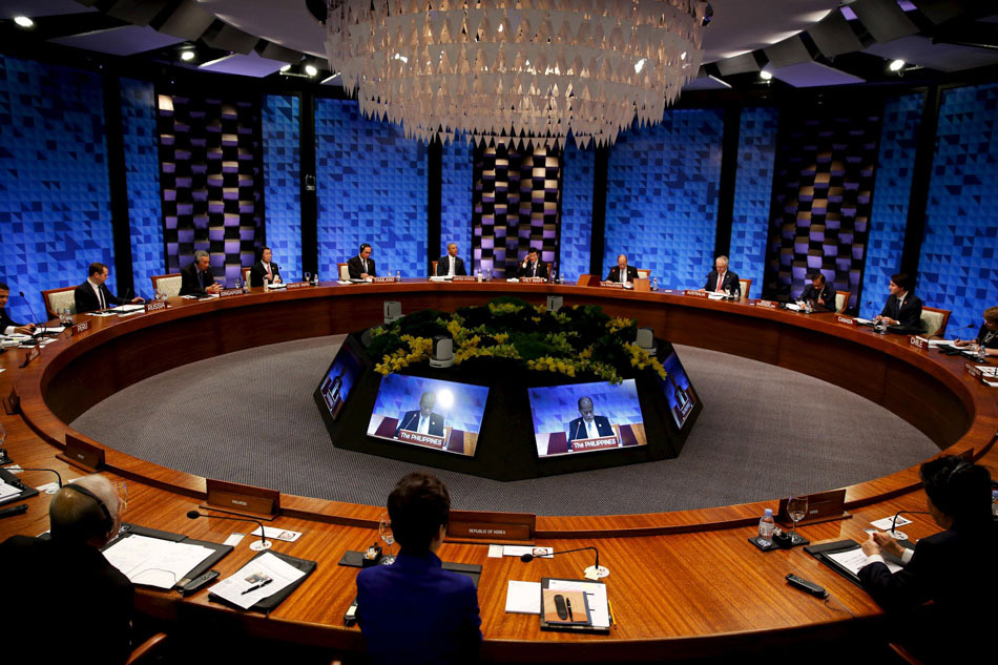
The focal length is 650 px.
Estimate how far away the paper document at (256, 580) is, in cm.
238.3
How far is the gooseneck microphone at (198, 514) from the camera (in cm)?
265.6
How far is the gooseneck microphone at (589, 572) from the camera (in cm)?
252.9
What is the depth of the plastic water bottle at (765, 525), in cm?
275.8
